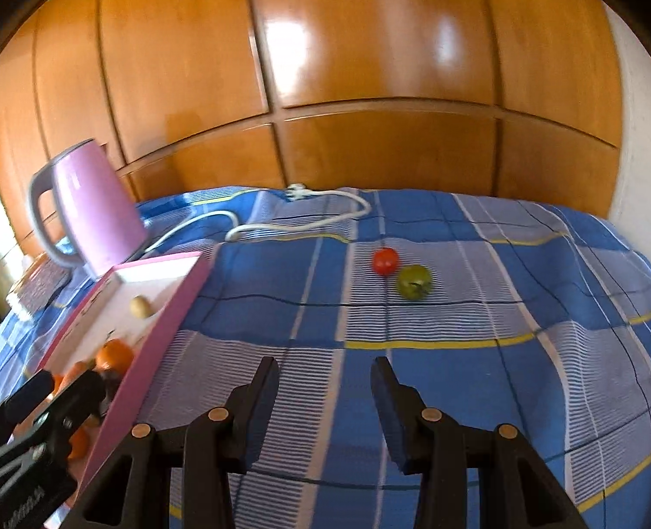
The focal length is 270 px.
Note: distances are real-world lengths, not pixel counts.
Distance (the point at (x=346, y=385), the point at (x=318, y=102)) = 412 mm
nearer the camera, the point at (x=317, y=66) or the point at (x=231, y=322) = the point at (x=231, y=322)
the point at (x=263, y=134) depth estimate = 427 mm
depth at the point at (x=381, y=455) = 124 mm
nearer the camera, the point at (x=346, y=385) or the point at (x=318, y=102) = the point at (x=346, y=385)
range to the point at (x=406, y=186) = 450 mm
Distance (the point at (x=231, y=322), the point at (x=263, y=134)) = 344 mm
